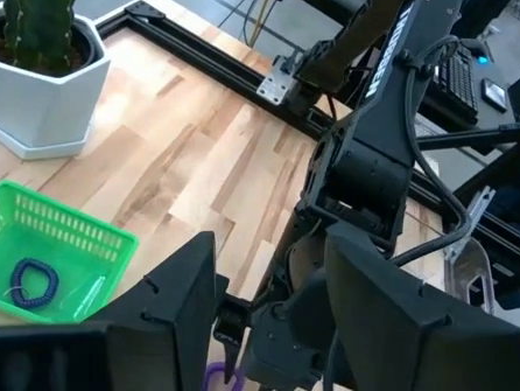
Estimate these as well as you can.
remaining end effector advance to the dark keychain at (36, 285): 23.0 cm
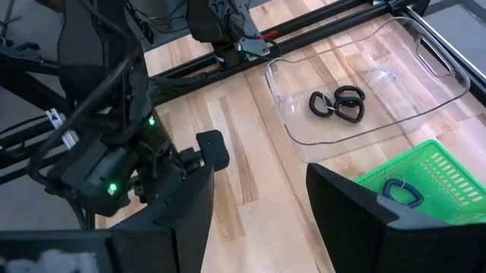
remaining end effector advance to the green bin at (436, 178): 23.0 cm
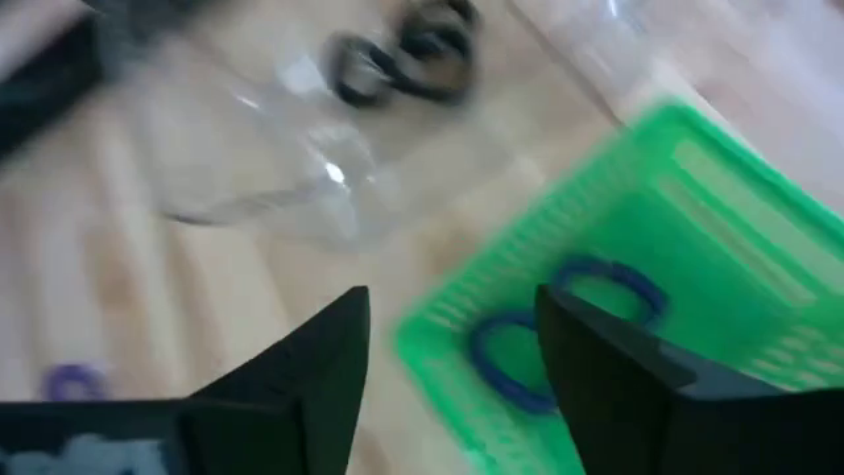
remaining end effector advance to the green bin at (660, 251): 9.7 cm
